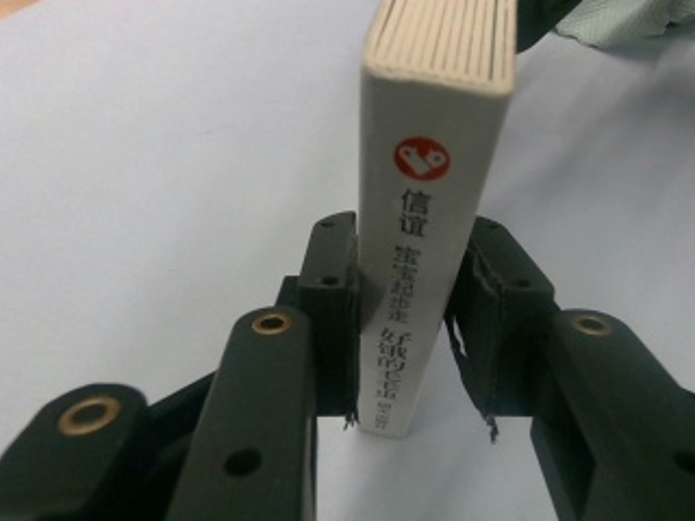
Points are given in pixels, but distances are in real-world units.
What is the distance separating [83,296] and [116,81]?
148 millimetres

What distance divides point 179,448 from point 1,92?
0.976ft

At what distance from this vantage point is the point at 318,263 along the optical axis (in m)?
0.09

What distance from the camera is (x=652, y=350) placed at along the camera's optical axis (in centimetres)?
16.2

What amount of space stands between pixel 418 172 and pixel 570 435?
44mm

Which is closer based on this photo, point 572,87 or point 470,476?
point 470,476

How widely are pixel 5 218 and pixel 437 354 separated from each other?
19.9 cm

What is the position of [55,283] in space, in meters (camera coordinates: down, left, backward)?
(0.009, 0.117, -0.195)

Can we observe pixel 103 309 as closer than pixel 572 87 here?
Yes

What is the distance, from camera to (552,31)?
28.8 centimetres

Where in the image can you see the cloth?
[633, 18]

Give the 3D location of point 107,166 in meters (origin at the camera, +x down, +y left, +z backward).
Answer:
(-0.046, 0.116, -0.235)

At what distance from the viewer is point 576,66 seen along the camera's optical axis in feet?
0.87

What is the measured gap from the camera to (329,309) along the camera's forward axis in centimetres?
8.1

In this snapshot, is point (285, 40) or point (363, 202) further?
point (285, 40)

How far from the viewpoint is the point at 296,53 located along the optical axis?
285mm

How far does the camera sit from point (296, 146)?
236 millimetres

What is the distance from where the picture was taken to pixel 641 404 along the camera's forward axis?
2.24 inches
